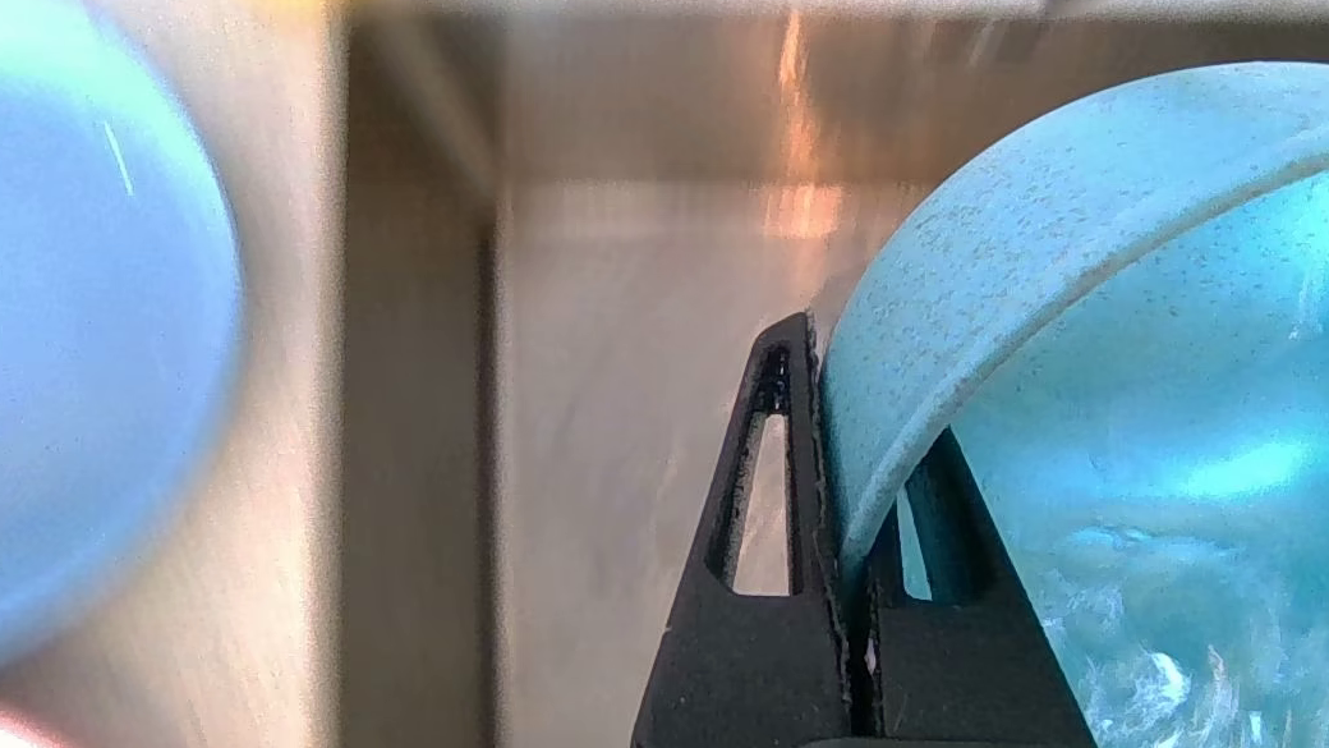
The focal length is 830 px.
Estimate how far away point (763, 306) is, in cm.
50.9
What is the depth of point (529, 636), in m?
0.467
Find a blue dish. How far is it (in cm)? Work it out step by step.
Position in the image: (82, 299)
Edges: (81, 5), (81, 609)
Span in pixels = 609 - 5 = 604 px
Actual span ≈ 19.4 cm
Depth = focal length * actual span / span in pixels = 830 * 19.4 / 604 = 26.7 cm
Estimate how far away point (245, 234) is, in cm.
27.1
